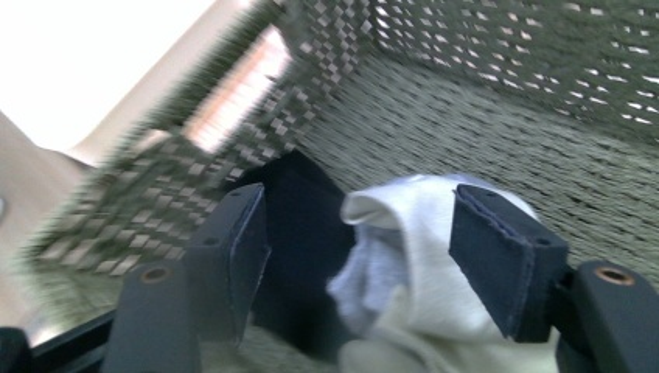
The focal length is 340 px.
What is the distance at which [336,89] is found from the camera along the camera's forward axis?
27.1 cm

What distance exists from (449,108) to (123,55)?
0.342 meters

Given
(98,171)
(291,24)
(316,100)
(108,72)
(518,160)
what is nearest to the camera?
(98,171)

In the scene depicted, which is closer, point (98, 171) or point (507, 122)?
point (98, 171)

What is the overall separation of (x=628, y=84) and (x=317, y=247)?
7.89 inches

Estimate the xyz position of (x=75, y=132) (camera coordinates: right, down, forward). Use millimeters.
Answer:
(-169, -35, 224)

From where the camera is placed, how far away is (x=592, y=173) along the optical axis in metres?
0.205

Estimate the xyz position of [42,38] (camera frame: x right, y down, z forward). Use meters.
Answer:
(-0.318, -0.164, 0.373)

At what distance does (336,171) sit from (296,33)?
97mm

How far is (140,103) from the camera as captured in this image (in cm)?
24.7

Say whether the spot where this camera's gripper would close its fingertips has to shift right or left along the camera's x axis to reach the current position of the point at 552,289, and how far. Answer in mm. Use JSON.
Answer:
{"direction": "right", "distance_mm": 36}

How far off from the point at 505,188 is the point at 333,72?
0.146m

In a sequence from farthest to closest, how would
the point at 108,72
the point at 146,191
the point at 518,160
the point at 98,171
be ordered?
the point at 108,72 > the point at 518,160 > the point at 146,191 > the point at 98,171

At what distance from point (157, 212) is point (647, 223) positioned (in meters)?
0.272

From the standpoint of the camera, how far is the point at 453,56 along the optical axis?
0.249 meters

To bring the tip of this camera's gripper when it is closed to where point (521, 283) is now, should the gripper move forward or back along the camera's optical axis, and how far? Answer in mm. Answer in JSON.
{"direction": "back", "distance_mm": 43}

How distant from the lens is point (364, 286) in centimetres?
19.0

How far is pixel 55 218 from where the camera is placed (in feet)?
0.469

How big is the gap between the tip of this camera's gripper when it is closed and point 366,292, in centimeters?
9.3

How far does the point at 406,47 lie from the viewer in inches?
10.56

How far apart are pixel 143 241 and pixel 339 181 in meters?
0.130

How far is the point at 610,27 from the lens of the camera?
0.562 feet

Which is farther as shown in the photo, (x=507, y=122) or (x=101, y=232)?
(x=507, y=122)

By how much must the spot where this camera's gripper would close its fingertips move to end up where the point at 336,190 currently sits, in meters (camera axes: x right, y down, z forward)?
(-0.004, -0.003, 0.120)

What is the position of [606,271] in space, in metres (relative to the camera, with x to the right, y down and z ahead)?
(0.053, 0.016, 0.064)

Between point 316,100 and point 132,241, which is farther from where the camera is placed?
point 316,100

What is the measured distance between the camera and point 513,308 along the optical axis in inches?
2.81
